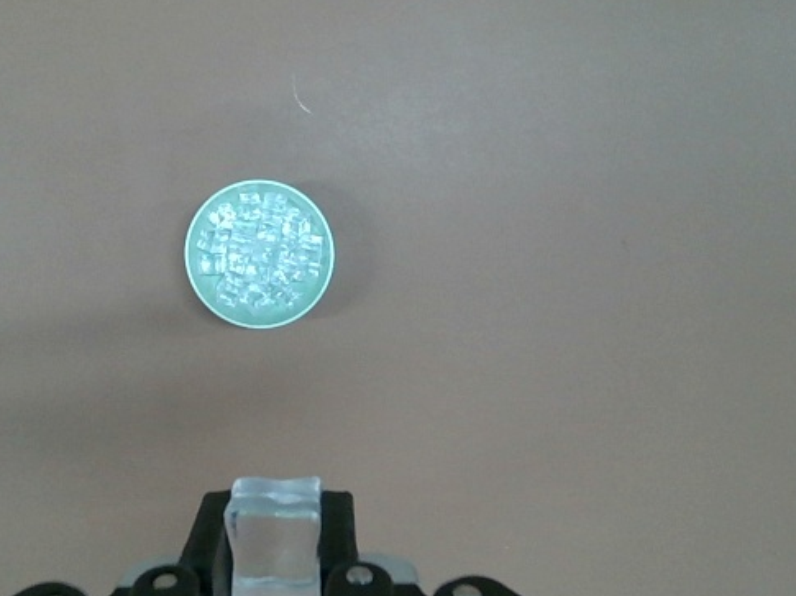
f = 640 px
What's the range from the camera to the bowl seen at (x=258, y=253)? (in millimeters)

588 mm

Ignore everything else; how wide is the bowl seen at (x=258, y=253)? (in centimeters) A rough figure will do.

14 cm

